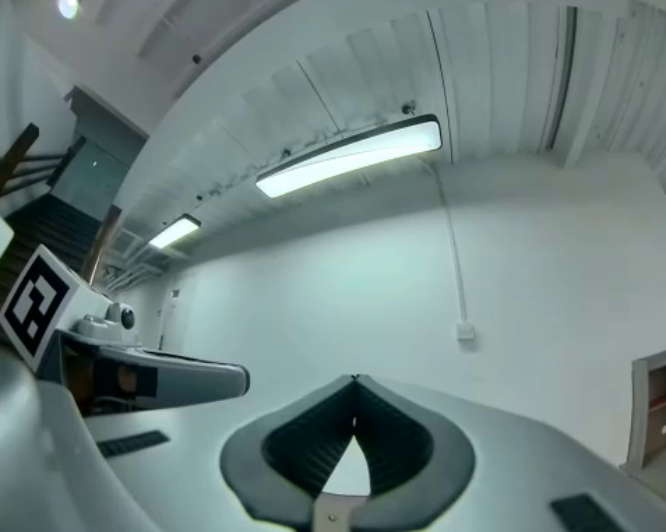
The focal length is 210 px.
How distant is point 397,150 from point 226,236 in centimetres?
242.6

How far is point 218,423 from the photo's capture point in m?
1.643

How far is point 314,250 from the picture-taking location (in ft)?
5.816

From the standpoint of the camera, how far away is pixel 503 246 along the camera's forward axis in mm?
1031

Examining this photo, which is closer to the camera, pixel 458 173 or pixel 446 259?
pixel 446 259

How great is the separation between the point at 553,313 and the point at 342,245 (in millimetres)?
1475

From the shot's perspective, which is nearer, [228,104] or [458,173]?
[228,104]

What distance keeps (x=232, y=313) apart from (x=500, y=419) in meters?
2.304

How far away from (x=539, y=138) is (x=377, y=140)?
130.1 centimetres

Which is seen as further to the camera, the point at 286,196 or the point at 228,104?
the point at 286,196

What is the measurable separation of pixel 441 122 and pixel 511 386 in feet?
5.407

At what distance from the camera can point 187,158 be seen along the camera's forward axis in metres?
1.606

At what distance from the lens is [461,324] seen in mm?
986

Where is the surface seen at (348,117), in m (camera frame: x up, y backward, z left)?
(0.985, -1.242, -0.079)

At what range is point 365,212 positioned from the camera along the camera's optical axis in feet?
5.442

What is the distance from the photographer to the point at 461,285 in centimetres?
109.2

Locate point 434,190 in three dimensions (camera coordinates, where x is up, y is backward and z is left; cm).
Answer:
(57.6, -141.8, -75.2)

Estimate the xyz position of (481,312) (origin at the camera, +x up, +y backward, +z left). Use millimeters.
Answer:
(-256, -982, -817)

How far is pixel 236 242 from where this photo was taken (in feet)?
8.168

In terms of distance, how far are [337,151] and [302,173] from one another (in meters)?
0.286

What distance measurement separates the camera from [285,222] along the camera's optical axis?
2132 mm
